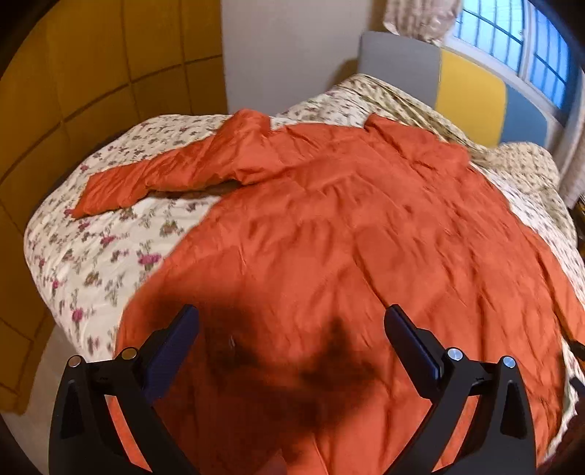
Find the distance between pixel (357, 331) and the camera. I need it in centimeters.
approx. 14.9 cm

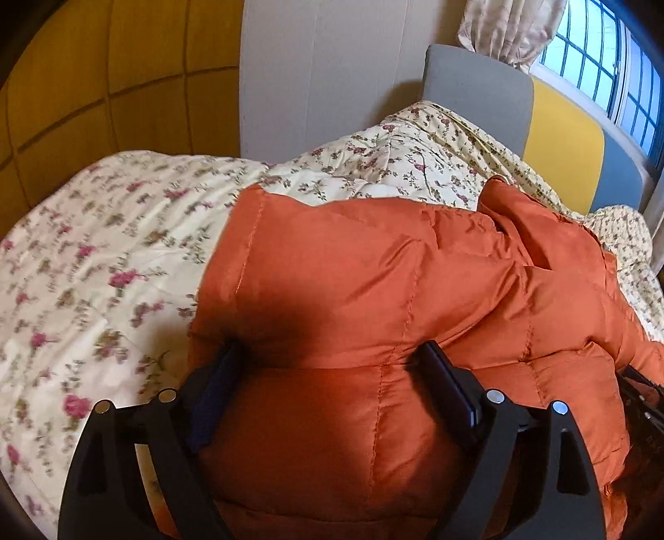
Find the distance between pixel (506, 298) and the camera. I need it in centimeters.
approx. 10.8 cm

